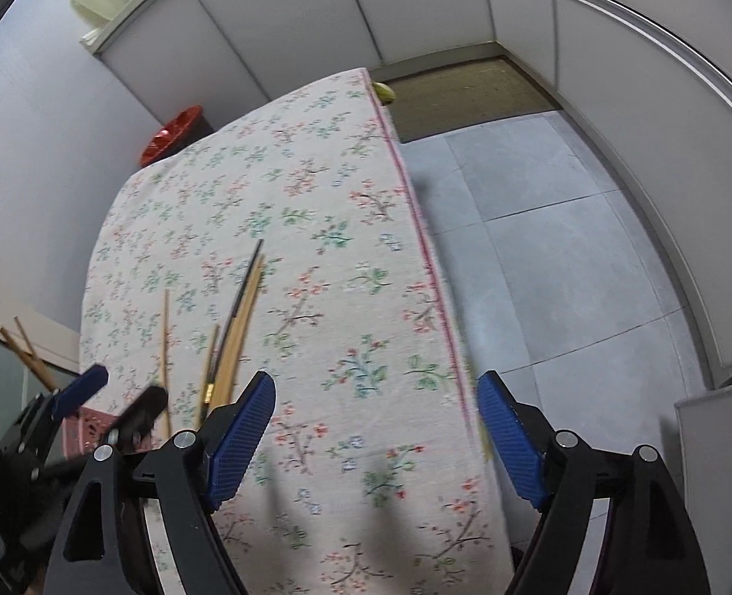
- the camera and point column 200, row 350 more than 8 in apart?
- Yes.
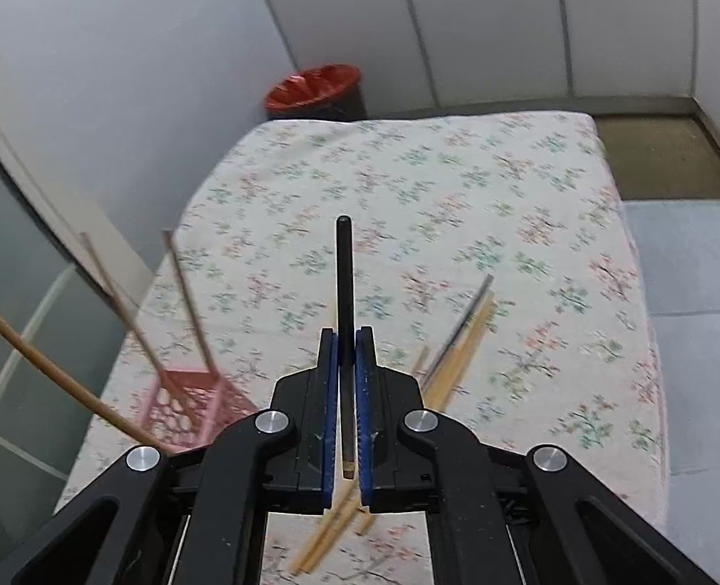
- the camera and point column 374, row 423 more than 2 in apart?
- Yes.
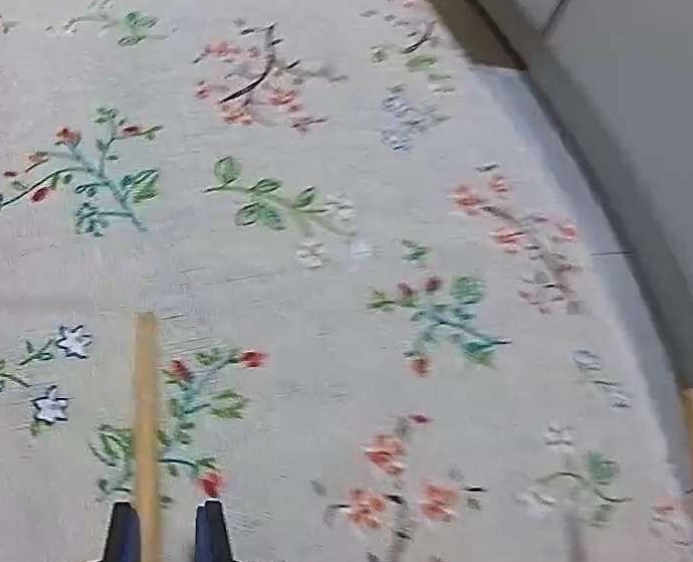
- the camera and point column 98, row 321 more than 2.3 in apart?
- Yes.
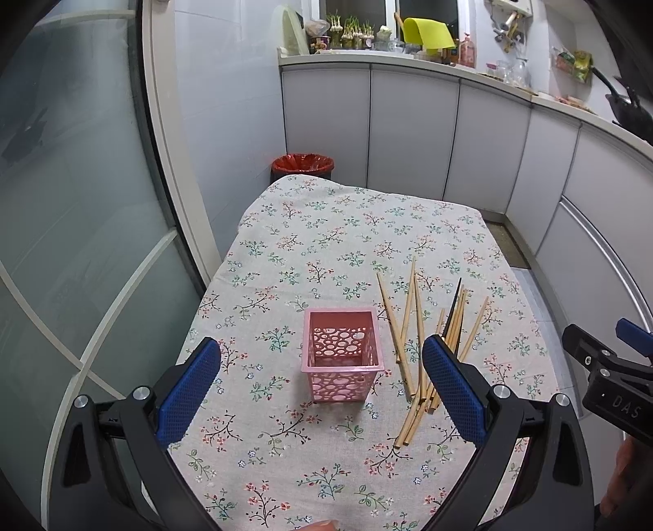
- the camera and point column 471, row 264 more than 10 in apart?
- Yes.
